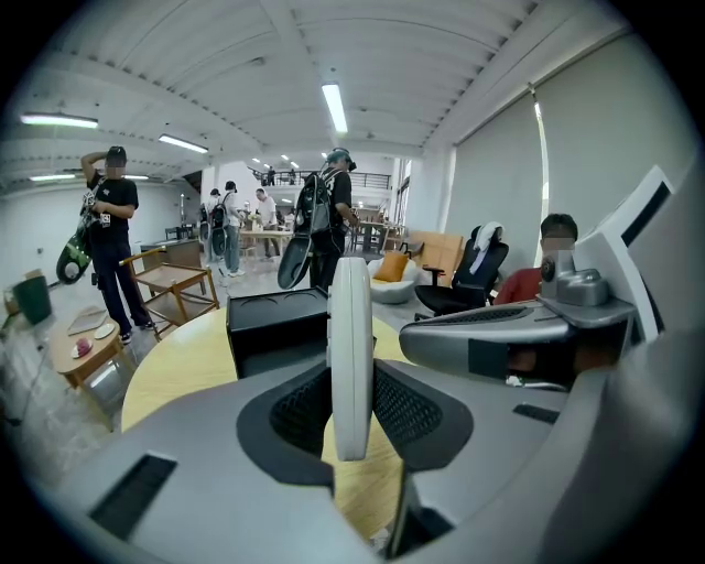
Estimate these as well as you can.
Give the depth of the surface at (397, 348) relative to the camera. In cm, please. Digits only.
39.5
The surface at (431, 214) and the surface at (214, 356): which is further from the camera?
surface at (431, 214)
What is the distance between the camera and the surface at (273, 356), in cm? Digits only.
31.0
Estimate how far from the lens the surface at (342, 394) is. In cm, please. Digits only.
7.5
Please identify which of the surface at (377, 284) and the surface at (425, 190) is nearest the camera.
surface at (377, 284)
